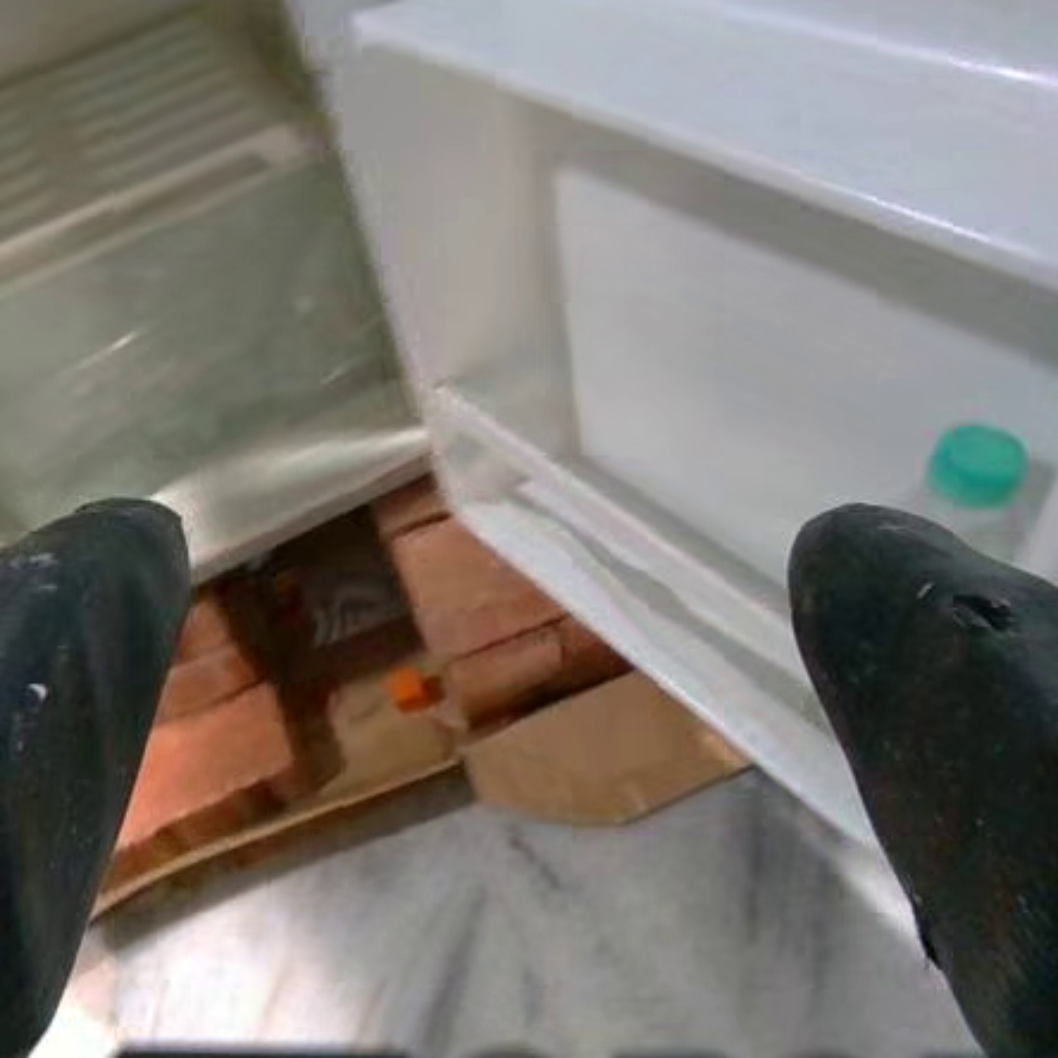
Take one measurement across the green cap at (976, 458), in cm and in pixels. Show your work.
Actual size: about 3.3 cm
Edge pixels: (976, 425), (976, 506)
Size in pixels = 506 - 425 = 81 px
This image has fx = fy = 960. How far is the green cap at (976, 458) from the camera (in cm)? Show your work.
Depth = focal length * actual size / size in pixels = 960 * 3.3 / 81 = 39.1 cm
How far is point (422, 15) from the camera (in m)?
0.399
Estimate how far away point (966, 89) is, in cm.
29.1
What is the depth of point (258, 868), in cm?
83.0
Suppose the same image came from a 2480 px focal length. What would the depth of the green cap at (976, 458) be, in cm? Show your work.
Depth = focal length * actual size / size in pixels = 2480 * 3.3 / 81 = 101.0 cm
